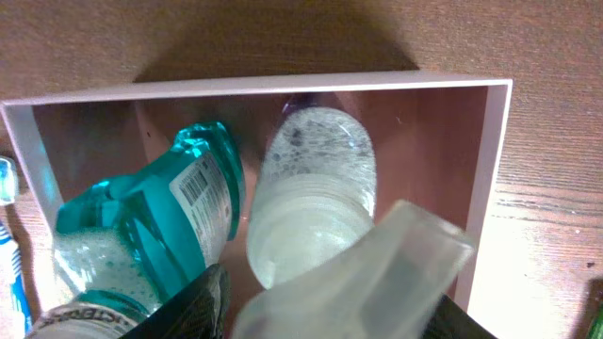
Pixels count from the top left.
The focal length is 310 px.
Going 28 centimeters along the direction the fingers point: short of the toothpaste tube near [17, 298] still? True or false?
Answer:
False.
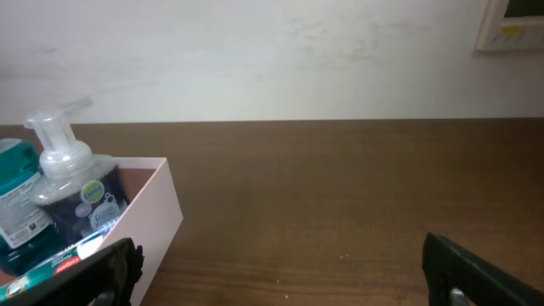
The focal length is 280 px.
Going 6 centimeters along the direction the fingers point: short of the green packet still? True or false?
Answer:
True.
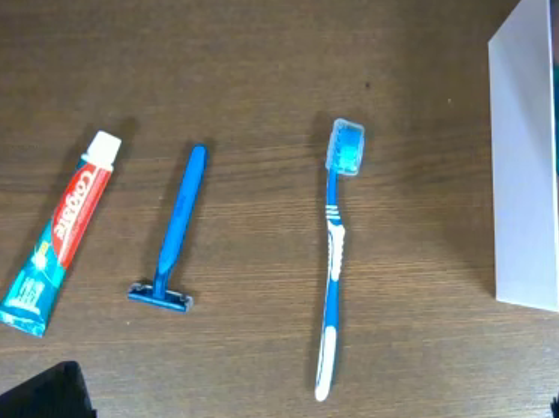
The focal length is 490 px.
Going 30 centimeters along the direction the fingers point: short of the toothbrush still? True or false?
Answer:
False.
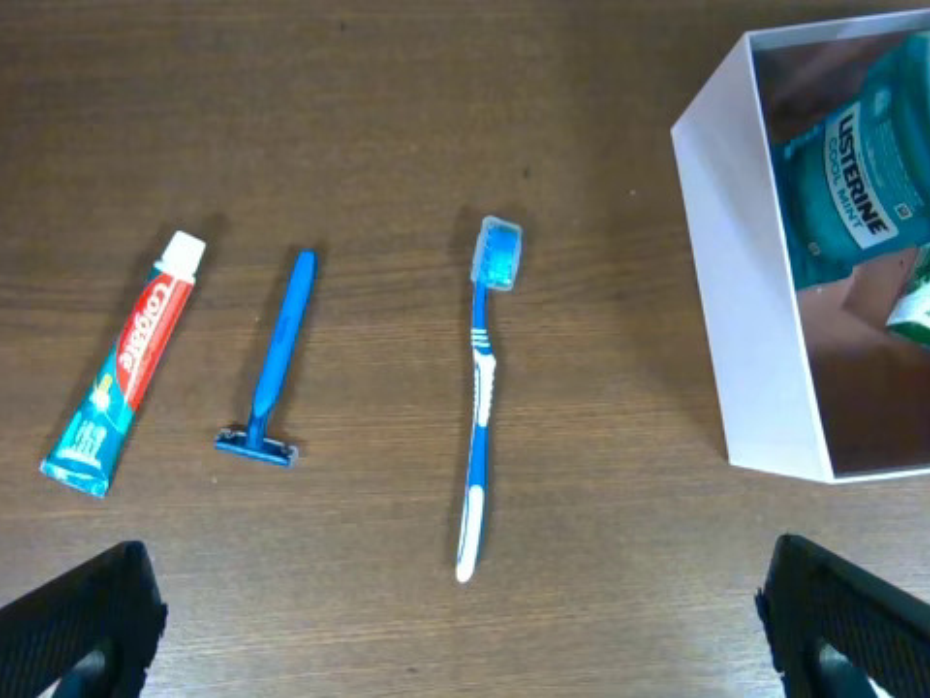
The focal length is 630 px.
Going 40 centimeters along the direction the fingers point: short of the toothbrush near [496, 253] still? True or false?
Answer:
False.
